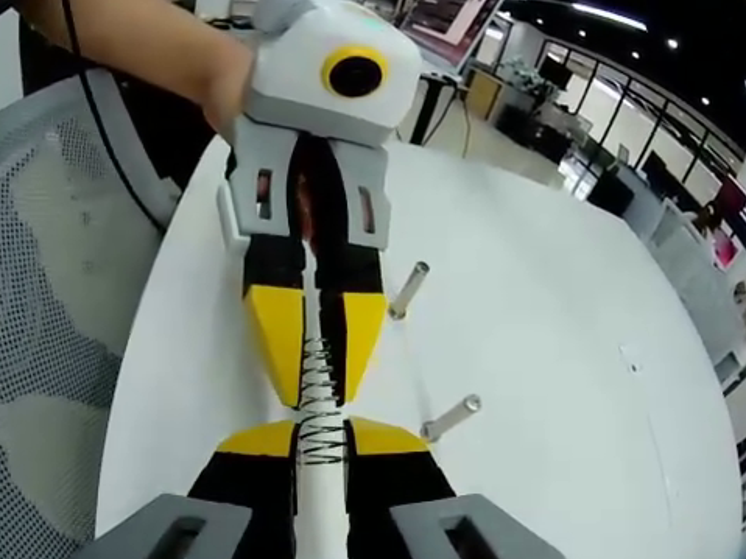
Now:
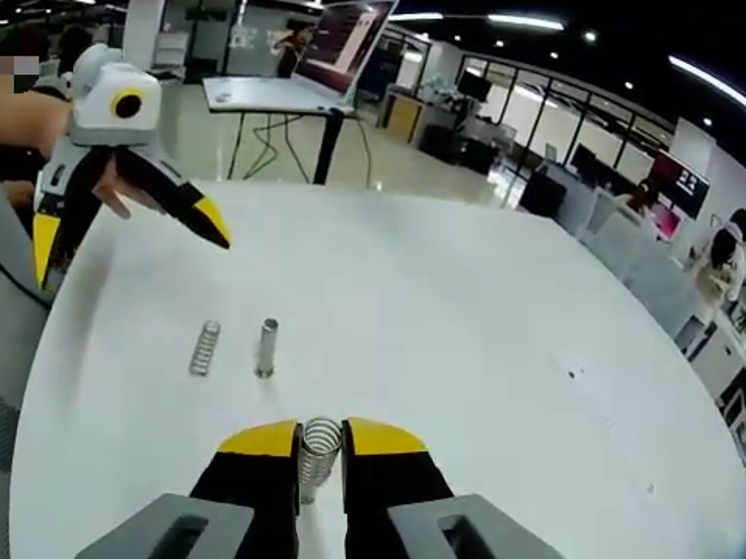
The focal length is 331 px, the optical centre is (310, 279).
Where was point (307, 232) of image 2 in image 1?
[419, 190]
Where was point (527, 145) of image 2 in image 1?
[600, 142]
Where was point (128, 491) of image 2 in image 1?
[261, 421]
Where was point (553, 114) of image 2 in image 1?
[629, 115]
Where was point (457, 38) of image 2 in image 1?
[539, 21]
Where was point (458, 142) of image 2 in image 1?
[534, 127]
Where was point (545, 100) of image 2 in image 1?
[623, 99]
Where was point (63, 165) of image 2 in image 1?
moved
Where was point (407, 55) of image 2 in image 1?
[488, 31]
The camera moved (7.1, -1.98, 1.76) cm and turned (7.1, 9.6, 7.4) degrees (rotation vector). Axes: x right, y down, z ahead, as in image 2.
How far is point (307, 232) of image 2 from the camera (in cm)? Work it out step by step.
Same point in image 1: (419, 190)
Lens distortion: too large to triangulate
Estimated depth ~ 47.1 cm
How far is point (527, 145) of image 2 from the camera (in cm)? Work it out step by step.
Same point in image 1: (600, 142)
Lens distortion: too large to triangulate
Estimated depth ~ 447.9 cm
